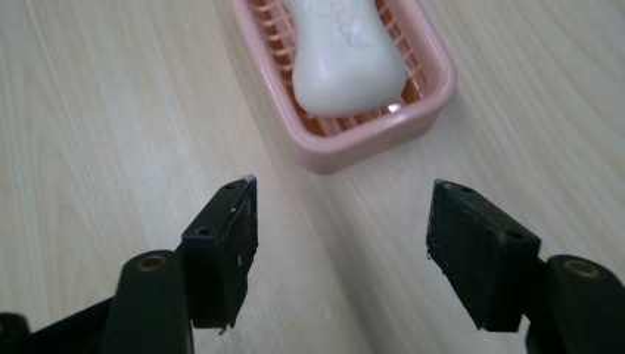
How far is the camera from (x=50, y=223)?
0.568ft

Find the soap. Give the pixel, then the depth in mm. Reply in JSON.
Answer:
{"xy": [347, 56], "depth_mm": 133}

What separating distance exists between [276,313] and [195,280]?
0.101 m

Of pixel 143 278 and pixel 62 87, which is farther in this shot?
pixel 62 87

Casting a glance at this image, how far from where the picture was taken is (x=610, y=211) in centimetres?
16.3

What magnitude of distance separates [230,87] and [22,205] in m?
0.132

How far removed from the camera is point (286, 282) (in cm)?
16.2

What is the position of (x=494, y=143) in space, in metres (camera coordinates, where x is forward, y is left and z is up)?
(0.173, -0.099, 0.018)

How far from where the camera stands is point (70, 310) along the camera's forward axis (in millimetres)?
164

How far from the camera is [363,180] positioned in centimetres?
17.2

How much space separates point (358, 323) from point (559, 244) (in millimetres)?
109

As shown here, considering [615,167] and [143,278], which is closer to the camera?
[143,278]

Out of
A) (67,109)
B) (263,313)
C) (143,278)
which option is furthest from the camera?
(67,109)

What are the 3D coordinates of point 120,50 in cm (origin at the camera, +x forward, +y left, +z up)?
(19.3, 11.7, 7.7)

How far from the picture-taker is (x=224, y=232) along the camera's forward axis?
7.0 centimetres

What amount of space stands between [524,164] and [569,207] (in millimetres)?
31

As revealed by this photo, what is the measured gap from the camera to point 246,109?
0.597ft

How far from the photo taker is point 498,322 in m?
0.072
